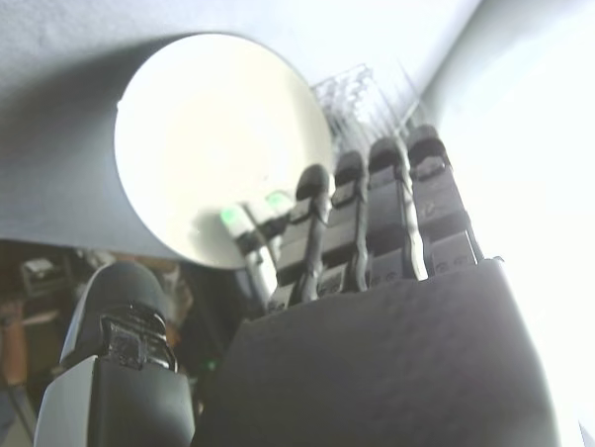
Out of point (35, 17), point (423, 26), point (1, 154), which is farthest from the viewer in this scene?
point (423, 26)

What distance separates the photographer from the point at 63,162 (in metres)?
0.299

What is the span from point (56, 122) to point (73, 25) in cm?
8.6

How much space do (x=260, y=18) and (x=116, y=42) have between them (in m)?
0.102

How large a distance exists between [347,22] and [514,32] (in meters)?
0.237

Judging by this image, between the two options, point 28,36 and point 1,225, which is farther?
point 1,225

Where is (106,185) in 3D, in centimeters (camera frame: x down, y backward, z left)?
(-4.0, -36.4, 20.5)

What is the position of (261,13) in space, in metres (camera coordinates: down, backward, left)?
(-0.153, -0.249, 0.026)

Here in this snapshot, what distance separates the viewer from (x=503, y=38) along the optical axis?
403mm

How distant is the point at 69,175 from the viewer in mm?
318

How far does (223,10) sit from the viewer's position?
232 millimetres

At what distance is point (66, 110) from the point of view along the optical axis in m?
0.247

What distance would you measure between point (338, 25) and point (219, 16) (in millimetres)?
117

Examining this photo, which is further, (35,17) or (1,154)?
(1,154)

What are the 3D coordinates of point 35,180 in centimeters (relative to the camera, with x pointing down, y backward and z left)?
(-3.8, -30.1, 23.3)

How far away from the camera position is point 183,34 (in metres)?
0.235

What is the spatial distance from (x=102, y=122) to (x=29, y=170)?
79mm

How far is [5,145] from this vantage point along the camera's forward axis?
25.0cm

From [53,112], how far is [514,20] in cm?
47.7

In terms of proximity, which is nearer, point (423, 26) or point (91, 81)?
point (91, 81)

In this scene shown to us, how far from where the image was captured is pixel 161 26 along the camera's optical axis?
0.726ft

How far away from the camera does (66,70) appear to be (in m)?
0.218

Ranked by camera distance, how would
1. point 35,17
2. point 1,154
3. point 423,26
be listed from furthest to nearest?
1. point 423,26
2. point 1,154
3. point 35,17
